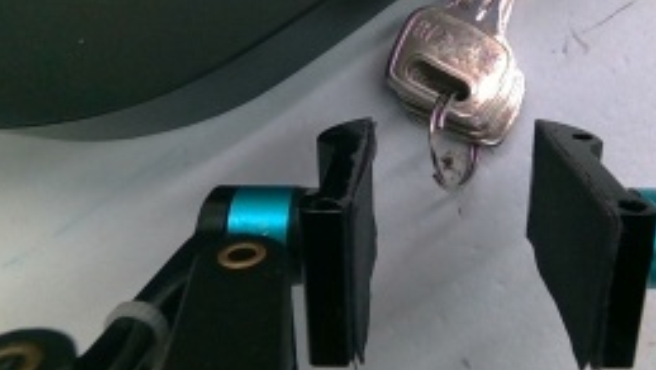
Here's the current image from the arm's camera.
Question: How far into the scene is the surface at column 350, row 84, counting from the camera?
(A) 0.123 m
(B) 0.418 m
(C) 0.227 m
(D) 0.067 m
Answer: (A) 0.123 m

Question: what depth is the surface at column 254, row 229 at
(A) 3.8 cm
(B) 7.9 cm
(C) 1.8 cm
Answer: (B) 7.9 cm

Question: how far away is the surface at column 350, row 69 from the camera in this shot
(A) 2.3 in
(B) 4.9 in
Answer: (B) 4.9 in

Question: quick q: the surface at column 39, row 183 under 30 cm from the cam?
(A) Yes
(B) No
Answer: (A) Yes

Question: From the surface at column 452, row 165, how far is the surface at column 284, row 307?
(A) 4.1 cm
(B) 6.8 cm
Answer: (B) 6.8 cm

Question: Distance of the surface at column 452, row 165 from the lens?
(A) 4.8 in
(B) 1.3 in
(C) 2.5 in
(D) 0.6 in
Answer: (A) 4.8 in

